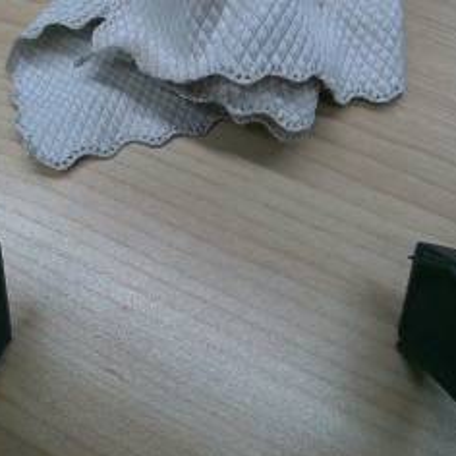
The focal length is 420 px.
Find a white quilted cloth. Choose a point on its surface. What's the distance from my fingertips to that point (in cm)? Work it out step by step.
Where the fingertips would meet: pixel (200, 256), depth ≈ 11.2 cm
White quilted cloth: pixel (184, 62), depth ≈ 11.1 cm
Forward = object depth - fingertip depth = 11.1 - 11.2 = -0.1 cm
Right of the fingertips ≈ -0.4 cm
Down from the fingertips ≈ -5.1 cm
Total distance = √(forward² + right² + down²) = √((-0.1)² + (-0.4)² + (-5.1)²) = 5.1 cm
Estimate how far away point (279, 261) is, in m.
0.104
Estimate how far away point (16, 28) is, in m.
0.145
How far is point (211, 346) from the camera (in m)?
0.095
